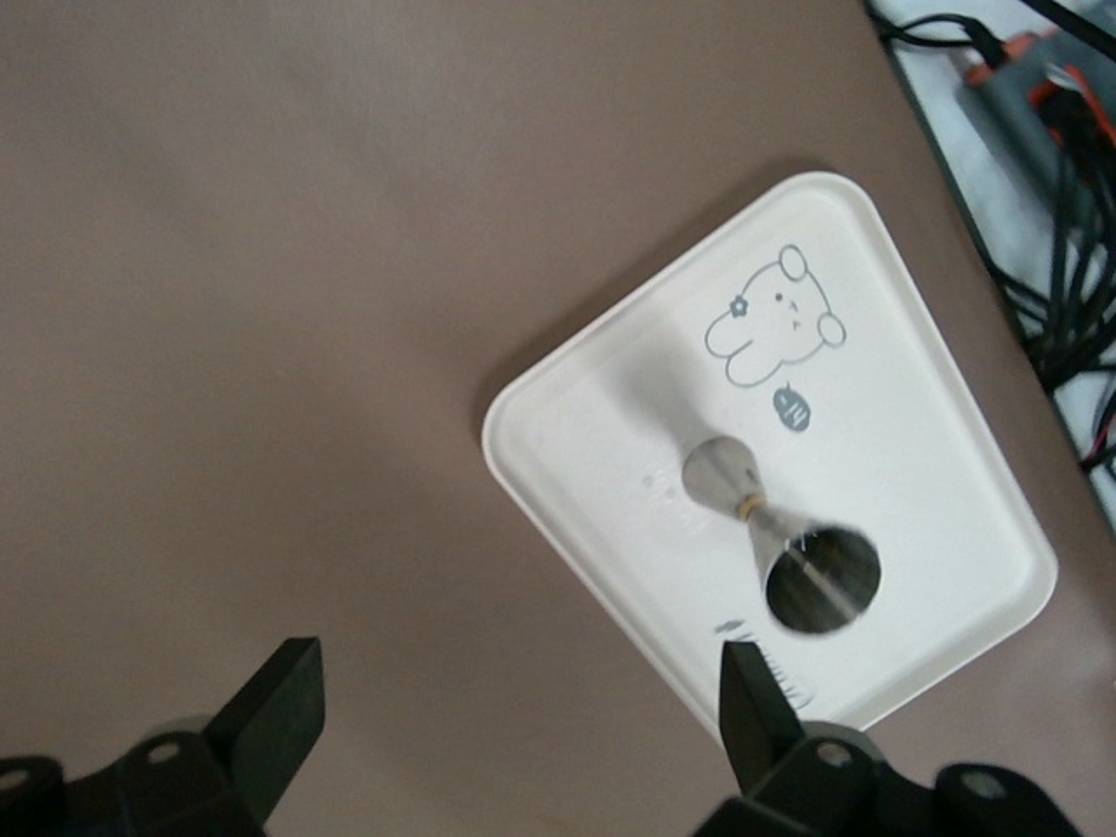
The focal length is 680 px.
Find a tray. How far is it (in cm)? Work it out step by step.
Position in the image: (907, 368)
Opposite edges: (612, 618), (954, 366)
Span in the image = √((954 - 612)² + (618 - 366)²) = 425 px
Physical span ≈ 22.5 cm
Distance = focal length × physical span / span in the image = 680 × 22.5 / 425 = 36.0 cm
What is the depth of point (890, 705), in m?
0.420
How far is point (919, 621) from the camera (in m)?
0.408
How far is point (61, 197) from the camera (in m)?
0.281
